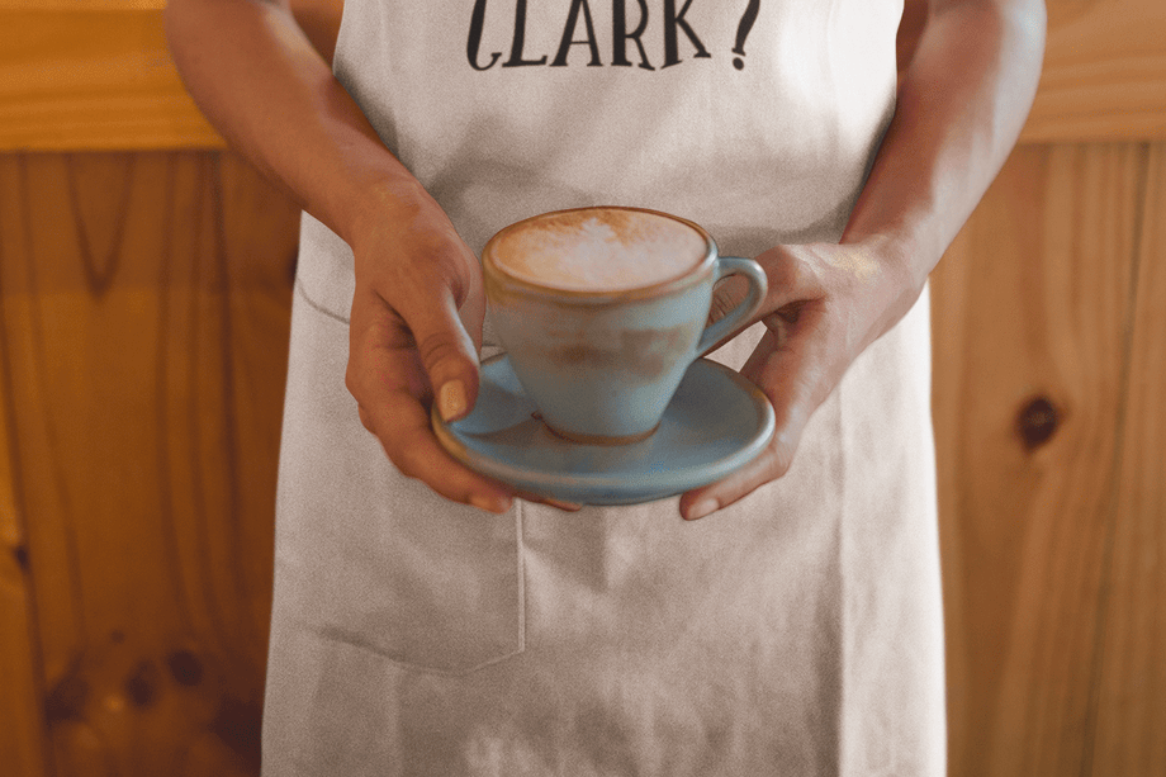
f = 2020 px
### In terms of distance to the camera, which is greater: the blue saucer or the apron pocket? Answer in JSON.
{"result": "apron pocket"}

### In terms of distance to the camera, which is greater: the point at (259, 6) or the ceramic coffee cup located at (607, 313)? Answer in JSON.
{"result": "point at (259, 6)"}

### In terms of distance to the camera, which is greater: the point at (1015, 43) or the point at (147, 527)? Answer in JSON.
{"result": "point at (147, 527)"}

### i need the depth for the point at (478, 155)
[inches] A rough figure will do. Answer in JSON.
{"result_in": 41}

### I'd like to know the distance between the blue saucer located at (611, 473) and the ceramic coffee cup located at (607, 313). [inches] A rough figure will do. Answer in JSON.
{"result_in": 3}

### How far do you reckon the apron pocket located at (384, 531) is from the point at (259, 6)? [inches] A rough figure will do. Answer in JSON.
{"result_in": 11}

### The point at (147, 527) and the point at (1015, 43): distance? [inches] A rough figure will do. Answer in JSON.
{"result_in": 26}

